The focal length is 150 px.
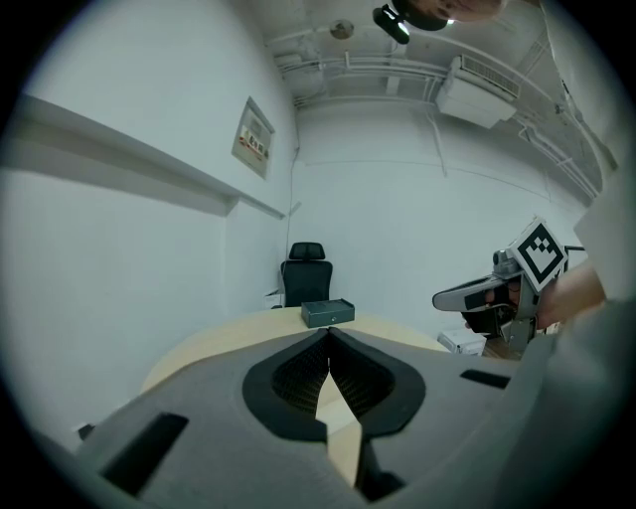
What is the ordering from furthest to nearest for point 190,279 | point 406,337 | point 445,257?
point 445,257
point 190,279
point 406,337

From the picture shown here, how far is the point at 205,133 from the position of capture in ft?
1.689

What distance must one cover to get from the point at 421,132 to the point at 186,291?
2.654 m

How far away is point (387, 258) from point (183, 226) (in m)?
1.617

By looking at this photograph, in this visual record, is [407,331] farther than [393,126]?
No

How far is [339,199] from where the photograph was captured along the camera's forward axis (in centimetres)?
150.6

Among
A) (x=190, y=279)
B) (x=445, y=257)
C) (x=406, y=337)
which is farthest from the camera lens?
(x=445, y=257)

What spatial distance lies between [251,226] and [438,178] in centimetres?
194.3

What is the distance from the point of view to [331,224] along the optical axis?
5.009ft

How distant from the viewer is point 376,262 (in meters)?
1.456

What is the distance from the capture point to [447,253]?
1.313m

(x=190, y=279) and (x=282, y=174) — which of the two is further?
(x=282, y=174)

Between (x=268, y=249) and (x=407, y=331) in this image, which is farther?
(x=268, y=249)

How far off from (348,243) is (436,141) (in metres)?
1.669

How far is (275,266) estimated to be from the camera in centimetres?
146.8

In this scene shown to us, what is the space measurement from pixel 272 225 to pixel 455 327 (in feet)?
7.496

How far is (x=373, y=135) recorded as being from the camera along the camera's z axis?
1419mm

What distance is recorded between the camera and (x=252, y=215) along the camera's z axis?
108.4 centimetres

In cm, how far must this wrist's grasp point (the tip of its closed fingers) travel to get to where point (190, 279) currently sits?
94.2

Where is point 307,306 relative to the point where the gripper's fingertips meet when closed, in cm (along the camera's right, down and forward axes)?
(-7.9, 19.8, 60.8)

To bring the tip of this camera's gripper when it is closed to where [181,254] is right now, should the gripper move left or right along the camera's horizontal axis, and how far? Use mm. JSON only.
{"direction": "left", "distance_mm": 751}

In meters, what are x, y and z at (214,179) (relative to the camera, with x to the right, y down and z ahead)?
(-0.586, -0.415, 0.664)

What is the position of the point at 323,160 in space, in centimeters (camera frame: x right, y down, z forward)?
(1.6, -107.3, 152.9)

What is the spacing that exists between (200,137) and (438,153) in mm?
2196

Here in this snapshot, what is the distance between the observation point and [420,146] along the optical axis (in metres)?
1.327

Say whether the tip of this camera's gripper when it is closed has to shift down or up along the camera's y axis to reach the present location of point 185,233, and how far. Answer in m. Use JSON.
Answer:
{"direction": "up", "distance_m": 0.175}

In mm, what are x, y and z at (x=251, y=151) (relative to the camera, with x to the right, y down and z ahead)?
(-532, -792, 949)
